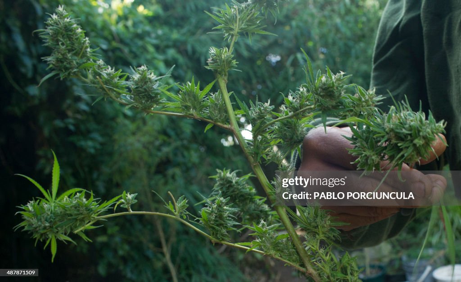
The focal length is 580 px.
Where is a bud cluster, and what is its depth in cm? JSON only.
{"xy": [65, 43], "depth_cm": 60.2}
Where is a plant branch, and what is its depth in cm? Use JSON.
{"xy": [201, 233], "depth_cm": 57.9}
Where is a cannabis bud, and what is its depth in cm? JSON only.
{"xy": [395, 137], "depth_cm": 48.0}
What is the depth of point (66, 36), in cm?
60.5
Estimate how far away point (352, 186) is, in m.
0.595
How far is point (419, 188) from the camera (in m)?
0.567
